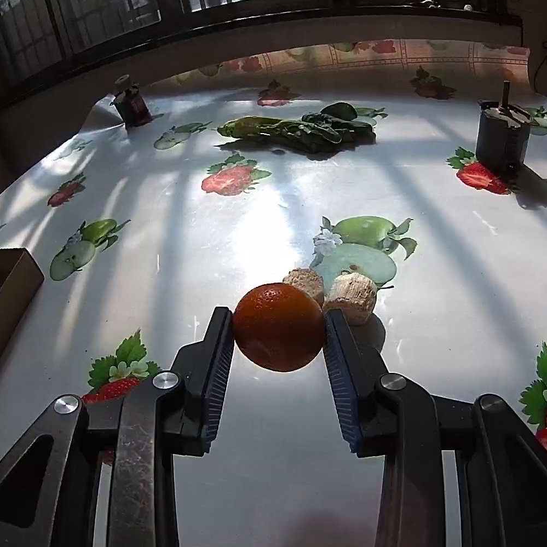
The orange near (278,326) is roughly 3.2 centimetres across.
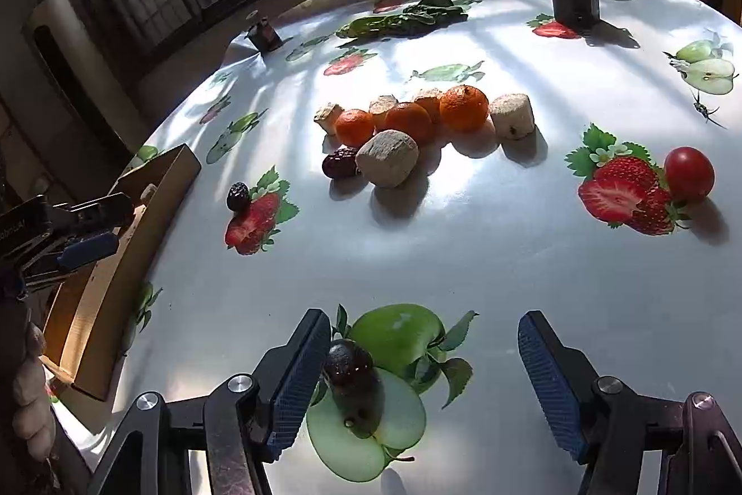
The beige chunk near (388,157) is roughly 3.9 centimetres across.
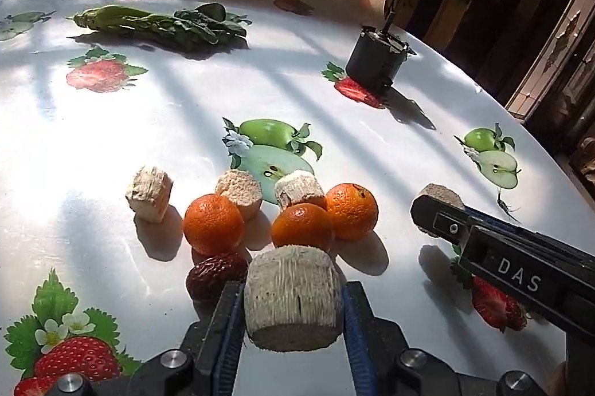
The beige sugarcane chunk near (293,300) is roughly 3.1 centimetres across.
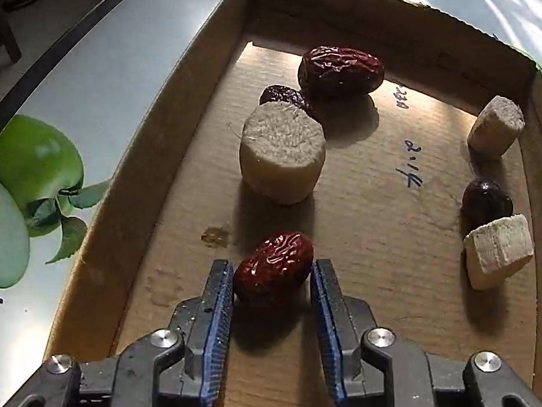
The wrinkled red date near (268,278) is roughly 1.9 centimetres across.
